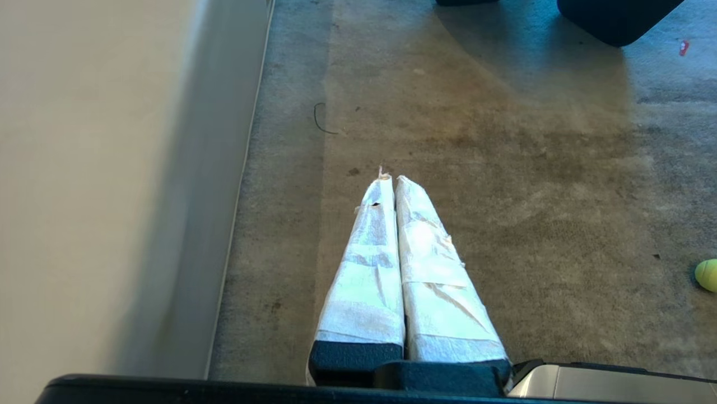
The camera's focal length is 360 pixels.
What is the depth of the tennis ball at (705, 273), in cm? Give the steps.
Real size ≈ 5.6 cm
Edge pixels: (705, 260), (705, 288)
Size in pixels = 288 - 260 = 28 px
Depth = focal length × real size / size in pixels = 360 × 5.6 / 28 = 72.0 cm
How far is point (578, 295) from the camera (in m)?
0.733
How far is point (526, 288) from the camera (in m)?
0.735
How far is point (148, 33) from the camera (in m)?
0.382
